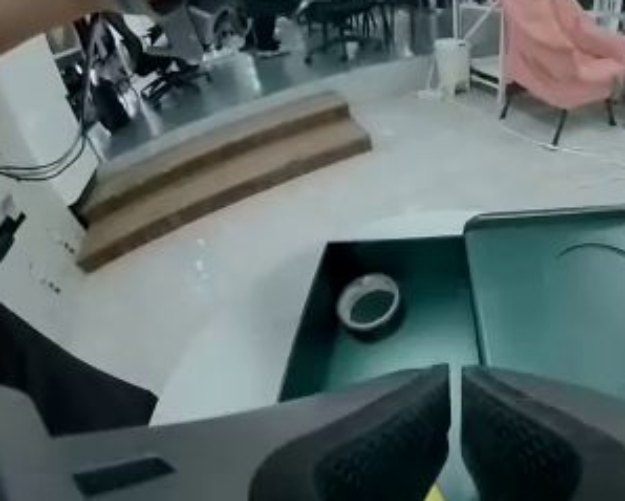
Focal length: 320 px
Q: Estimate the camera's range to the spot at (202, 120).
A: 2.96 m
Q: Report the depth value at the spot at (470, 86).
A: 2.93 m
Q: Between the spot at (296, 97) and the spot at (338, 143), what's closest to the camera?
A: the spot at (338, 143)
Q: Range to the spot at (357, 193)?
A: 2.16 m
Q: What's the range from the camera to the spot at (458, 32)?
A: 2.71 m
